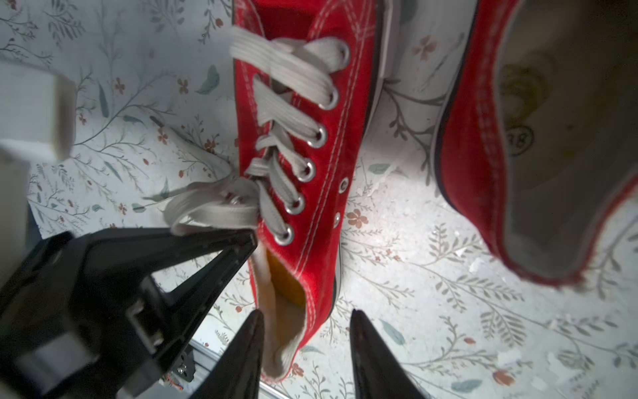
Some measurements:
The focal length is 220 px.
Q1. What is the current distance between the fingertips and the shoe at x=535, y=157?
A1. The fingertips are 13 centimeters from the shoe at x=535, y=157.

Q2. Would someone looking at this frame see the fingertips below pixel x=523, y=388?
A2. No.

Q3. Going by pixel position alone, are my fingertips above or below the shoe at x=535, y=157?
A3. The fingertips appear below the shoe at x=535, y=157 in the 2D image.

